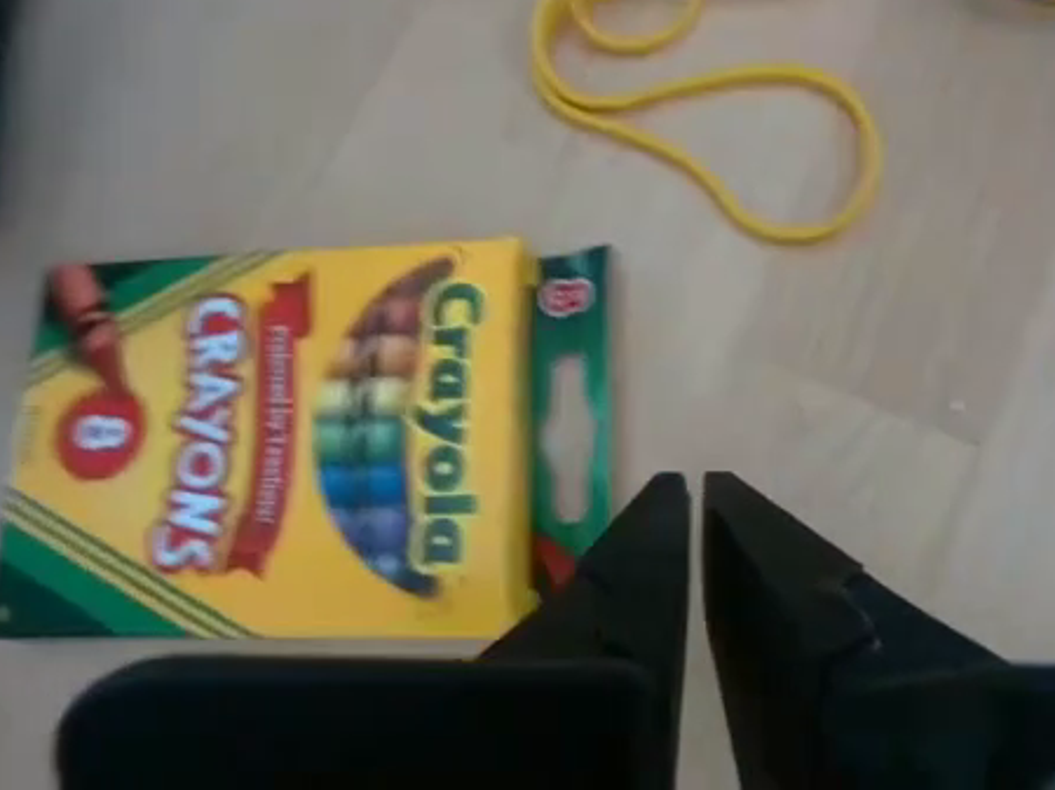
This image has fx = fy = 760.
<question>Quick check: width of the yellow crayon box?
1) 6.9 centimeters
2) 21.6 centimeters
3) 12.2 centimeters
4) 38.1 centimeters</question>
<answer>1</answer>
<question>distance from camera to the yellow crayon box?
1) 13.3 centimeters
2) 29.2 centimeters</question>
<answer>1</answer>
